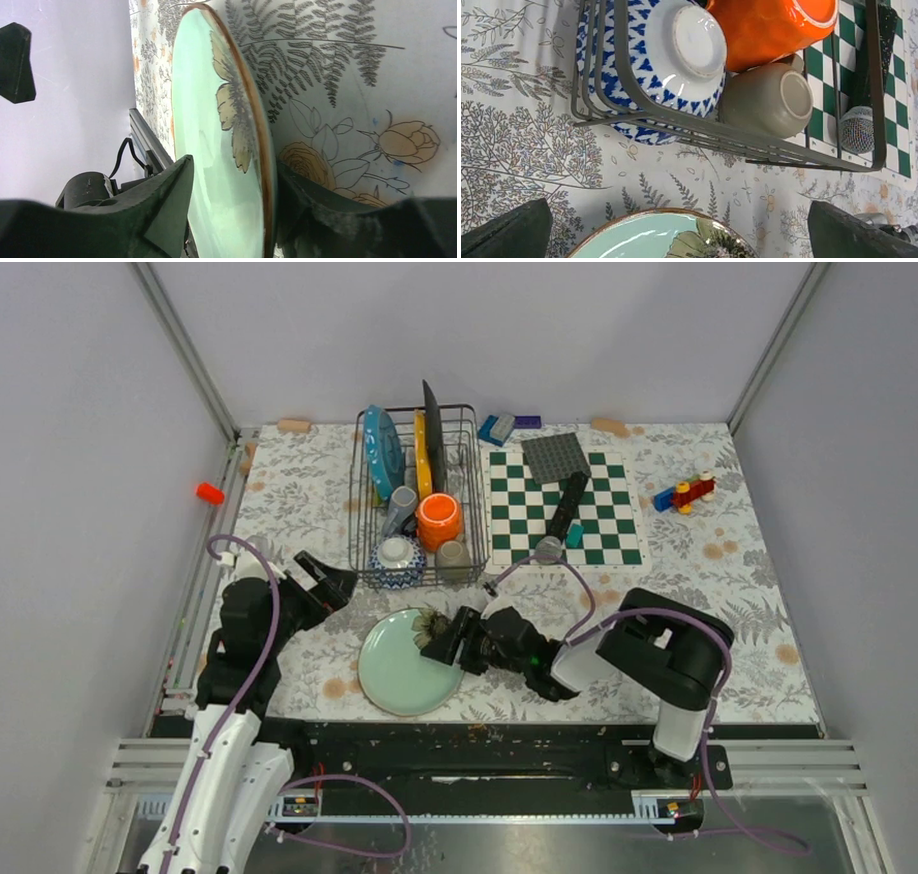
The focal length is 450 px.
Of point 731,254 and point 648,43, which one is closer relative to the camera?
point 648,43

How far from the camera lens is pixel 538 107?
0.29 m

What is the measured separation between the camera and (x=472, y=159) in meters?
0.26

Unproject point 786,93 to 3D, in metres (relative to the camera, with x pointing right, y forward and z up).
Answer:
(0.075, 0.349, 0.027)

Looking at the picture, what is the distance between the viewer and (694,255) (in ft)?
1.10

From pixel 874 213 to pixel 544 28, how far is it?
457 millimetres

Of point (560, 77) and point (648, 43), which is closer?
point (648, 43)

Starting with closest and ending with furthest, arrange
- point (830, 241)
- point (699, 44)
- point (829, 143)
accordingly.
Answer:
point (830, 241)
point (699, 44)
point (829, 143)

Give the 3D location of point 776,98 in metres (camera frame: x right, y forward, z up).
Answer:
(0.067, 0.344, 0.023)

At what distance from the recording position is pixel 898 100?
0.66m

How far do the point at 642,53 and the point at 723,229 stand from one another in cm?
15.5

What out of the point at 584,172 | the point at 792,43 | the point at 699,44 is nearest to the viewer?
the point at 699,44

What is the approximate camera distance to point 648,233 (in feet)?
1.01

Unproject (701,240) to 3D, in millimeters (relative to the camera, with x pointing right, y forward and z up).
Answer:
(9, 337, -85)

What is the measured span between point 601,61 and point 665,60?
4.1 cm

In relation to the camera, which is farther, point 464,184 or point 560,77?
point 560,77

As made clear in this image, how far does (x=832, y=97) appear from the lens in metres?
0.54

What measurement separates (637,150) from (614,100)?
0.258ft

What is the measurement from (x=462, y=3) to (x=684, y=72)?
0.471 ft

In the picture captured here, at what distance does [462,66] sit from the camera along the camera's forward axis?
0.27 metres

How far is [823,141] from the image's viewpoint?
50.9cm

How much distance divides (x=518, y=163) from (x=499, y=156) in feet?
0.04

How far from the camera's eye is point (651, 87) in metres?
0.27
